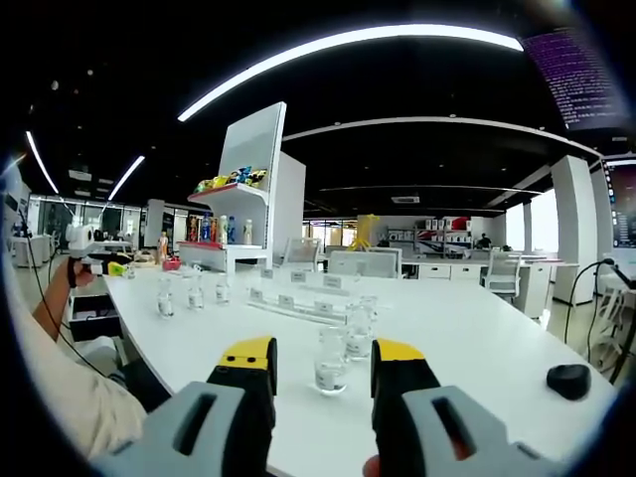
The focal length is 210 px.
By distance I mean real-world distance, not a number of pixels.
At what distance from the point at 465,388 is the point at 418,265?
2.381 meters

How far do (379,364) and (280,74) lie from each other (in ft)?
9.372

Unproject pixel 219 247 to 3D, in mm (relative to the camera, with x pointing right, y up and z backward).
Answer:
(-617, -51, -1096)

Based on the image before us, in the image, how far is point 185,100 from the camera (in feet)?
6.501

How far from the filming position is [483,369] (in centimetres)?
21.8

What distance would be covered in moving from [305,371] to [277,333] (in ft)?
0.518

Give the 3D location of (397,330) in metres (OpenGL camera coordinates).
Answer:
(0.170, -0.216, -0.444)

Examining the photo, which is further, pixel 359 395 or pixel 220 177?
pixel 220 177

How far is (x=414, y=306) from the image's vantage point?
632mm

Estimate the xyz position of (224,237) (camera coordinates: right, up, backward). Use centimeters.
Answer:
(-62.9, 1.3, -118.5)

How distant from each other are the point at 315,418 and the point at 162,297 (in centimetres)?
44.9

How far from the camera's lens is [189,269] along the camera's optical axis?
1.036m

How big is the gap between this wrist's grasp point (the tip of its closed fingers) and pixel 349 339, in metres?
0.232

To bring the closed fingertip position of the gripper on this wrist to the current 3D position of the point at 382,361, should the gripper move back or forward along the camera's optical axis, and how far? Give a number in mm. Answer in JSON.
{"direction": "back", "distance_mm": 47}

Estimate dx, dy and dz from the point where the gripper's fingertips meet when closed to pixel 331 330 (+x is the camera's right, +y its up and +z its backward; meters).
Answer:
(-0.005, -0.060, -0.121)

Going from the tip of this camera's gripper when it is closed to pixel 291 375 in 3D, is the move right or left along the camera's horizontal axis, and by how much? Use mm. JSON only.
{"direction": "left", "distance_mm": 63}

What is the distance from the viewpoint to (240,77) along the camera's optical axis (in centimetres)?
149.4

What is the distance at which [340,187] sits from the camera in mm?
5349

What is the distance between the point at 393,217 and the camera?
549.9 cm

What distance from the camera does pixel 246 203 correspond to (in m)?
1.439

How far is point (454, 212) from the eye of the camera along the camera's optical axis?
4960mm

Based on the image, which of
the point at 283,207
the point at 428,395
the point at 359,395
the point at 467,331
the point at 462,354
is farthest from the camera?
the point at 283,207

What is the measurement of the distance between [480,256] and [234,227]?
4.523 m

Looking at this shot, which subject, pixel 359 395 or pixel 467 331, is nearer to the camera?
pixel 359 395

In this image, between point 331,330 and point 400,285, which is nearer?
point 331,330

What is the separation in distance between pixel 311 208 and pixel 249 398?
571.8 centimetres

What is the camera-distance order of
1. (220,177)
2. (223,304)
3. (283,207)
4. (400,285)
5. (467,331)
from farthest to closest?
(283,207) > (220,177) > (400,285) > (223,304) > (467,331)
